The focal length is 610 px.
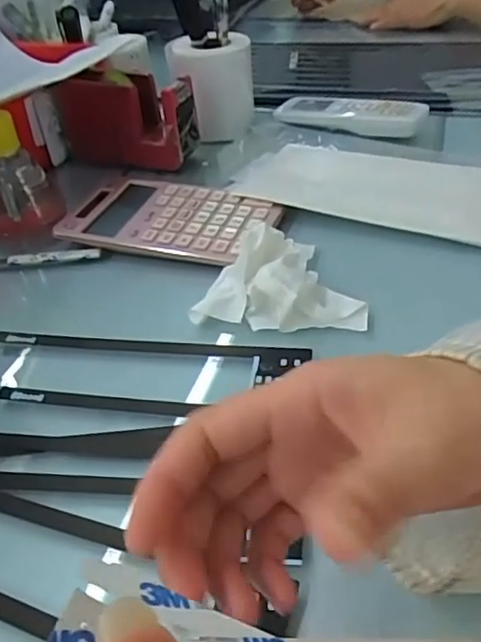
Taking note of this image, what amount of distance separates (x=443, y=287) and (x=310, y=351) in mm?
142

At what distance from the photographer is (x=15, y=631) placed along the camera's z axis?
26.0 centimetres

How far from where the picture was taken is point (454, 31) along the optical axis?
88.5cm

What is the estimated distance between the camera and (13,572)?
11.16 inches

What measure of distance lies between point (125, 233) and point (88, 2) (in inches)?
28.16

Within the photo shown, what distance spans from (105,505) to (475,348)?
0.663 ft

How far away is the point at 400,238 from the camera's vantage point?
0.484 meters

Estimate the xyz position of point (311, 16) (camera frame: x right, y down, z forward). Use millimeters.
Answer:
(120, -509, 1058)

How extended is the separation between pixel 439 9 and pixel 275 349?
0.753 m

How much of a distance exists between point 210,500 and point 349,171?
17.38 inches

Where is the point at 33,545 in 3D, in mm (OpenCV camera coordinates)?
(-103, 112, 294)

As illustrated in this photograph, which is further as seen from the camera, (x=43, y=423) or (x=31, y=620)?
(x=43, y=423)

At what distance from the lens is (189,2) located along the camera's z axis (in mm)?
649

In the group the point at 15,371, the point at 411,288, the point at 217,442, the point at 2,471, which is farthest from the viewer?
the point at 411,288

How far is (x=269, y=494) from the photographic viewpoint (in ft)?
0.728

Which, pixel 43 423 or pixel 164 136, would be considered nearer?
pixel 43 423

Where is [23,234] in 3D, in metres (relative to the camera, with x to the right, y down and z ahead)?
(-0.188, -0.074, 0.528)

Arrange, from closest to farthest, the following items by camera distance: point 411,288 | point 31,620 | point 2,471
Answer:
1. point 31,620
2. point 2,471
3. point 411,288

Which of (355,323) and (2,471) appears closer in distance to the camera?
(2,471)

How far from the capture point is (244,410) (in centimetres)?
19.7

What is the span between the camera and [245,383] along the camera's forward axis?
1.237 ft

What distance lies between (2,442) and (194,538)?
198 millimetres

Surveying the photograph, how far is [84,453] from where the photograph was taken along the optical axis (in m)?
0.341
